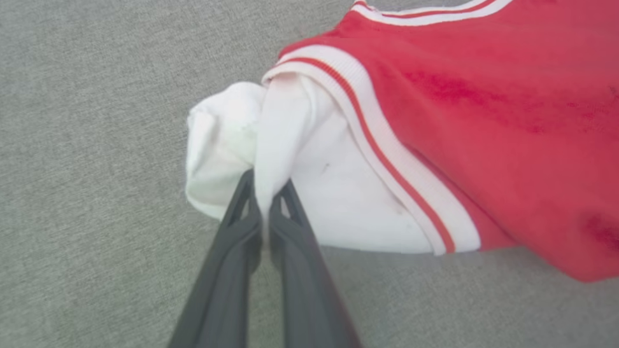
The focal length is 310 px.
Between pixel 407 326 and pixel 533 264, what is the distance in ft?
0.258

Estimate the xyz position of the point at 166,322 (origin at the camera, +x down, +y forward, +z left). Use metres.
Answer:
(0.068, 0.139, 0.065)

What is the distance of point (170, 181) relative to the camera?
15.3 centimetres

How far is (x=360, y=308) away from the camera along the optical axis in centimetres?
15.6

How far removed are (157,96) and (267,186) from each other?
115mm

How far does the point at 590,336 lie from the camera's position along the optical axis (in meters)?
0.180

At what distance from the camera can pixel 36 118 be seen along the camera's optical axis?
0.152 metres

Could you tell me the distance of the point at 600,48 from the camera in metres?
0.198

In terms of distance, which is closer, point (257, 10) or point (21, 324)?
point (21, 324)

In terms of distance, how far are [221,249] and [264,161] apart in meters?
0.033

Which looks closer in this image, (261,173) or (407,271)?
(261,173)

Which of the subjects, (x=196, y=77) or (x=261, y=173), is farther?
(x=196, y=77)

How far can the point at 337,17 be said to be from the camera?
19.4cm

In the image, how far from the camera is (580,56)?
194 millimetres

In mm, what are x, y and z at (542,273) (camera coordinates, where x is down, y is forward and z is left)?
(53, 179, -125)

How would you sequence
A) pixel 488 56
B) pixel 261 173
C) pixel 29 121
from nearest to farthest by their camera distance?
1. pixel 261 173
2. pixel 29 121
3. pixel 488 56

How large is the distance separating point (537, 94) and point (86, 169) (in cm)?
24.4

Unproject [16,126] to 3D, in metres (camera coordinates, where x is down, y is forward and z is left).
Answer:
(-0.025, 0.149, 0.159)

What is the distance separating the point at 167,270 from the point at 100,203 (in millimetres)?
48

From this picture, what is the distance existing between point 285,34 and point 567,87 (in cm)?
16.1

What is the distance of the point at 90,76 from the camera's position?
162 mm

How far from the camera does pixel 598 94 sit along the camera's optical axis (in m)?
0.180

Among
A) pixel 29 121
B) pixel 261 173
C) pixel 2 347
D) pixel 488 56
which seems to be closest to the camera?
pixel 261 173
